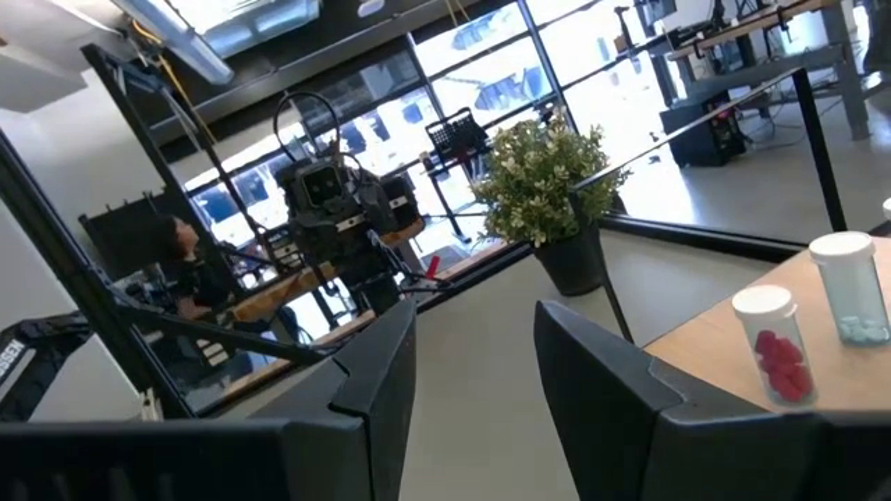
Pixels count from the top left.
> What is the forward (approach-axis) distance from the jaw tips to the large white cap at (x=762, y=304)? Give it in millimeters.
106 mm along the approach axis.
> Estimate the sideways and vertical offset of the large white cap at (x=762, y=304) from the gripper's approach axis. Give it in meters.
Go 0.149 m right and 0.049 m down.
